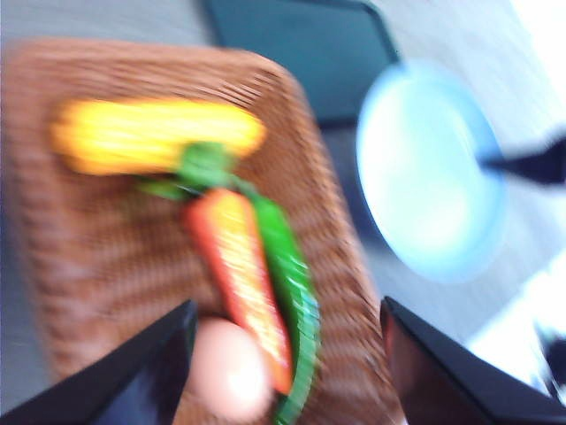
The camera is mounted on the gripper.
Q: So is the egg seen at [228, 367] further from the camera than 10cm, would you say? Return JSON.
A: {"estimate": true}
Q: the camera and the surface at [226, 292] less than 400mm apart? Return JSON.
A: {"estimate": true}
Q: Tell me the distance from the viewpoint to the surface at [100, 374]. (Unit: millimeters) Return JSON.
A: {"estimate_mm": 82}
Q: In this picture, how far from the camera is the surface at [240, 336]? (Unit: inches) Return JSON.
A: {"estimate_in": 9.7}
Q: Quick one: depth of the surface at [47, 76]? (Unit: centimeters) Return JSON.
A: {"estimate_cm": 22.8}
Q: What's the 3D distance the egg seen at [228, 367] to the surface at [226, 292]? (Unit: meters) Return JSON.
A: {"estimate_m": 0.050}
